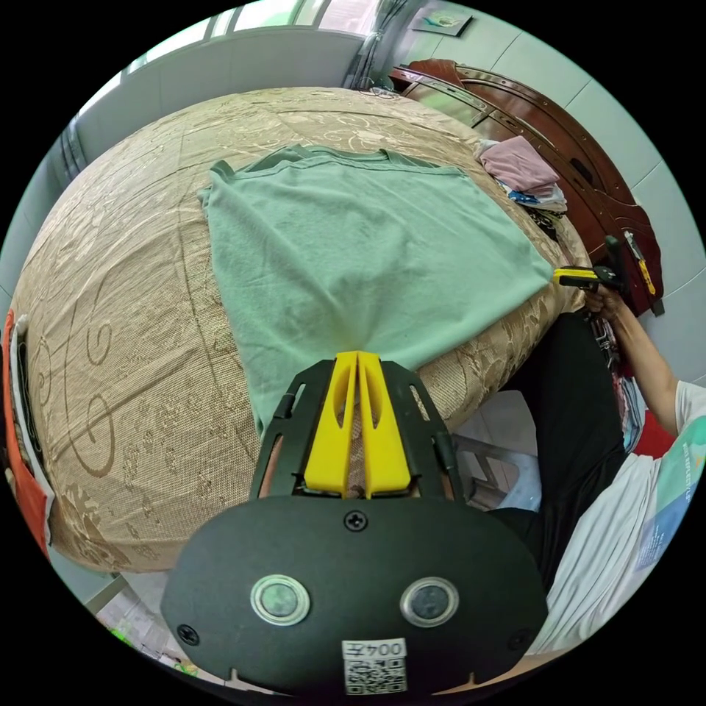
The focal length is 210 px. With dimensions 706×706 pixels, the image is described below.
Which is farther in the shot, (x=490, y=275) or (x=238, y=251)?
(x=490, y=275)

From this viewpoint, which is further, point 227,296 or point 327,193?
point 327,193

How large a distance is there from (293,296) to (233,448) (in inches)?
5.52

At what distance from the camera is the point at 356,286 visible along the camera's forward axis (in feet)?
0.64

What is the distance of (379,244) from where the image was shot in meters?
0.22

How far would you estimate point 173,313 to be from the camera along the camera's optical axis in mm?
164

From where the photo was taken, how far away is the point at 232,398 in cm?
15.7

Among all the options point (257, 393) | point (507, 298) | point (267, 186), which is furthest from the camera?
point (507, 298)

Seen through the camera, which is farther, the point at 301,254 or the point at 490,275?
the point at 490,275

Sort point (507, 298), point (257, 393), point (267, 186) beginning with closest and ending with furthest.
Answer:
point (257, 393) < point (267, 186) < point (507, 298)

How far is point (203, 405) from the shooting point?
148mm

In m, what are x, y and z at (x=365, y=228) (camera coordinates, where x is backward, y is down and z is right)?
(-0.229, -0.163, 0.013)

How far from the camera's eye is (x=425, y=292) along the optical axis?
220 mm

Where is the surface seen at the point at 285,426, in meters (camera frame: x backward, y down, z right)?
(-0.077, 0.027, -0.027)

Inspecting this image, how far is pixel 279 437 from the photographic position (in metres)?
0.07

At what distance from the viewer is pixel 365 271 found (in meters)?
0.20

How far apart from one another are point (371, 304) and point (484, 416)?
1094 millimetres

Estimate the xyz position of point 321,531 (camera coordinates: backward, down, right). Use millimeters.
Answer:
(-43, 45, -9)

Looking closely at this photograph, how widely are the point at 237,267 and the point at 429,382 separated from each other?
22.2 centimetres

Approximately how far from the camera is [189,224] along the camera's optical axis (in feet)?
0.62

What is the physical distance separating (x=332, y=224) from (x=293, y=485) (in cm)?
25.9

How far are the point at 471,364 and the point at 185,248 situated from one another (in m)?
0.38

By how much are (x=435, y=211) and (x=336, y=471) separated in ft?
1.34
